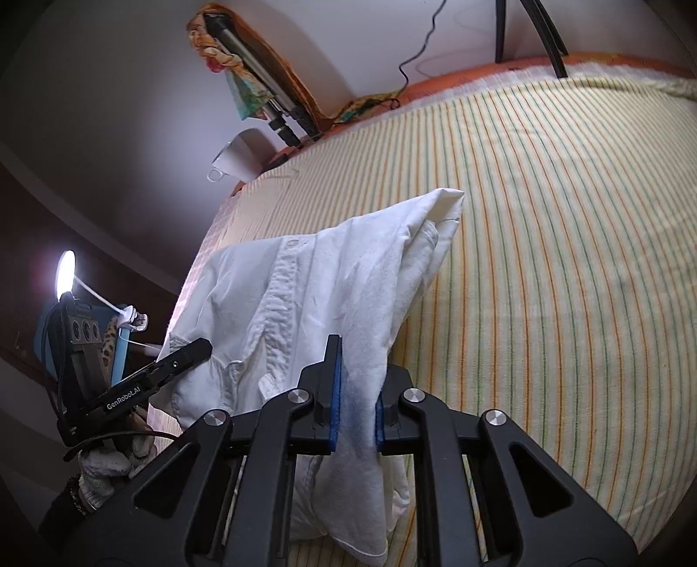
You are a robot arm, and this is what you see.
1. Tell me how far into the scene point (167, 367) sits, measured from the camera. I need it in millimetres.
172 mm.
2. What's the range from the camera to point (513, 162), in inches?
6.9 in.
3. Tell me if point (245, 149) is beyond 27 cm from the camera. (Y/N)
Y.
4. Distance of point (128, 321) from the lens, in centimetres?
53.2 cm.
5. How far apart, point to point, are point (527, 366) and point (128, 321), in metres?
0.808 m.
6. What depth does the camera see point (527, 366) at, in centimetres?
11.3 cm.
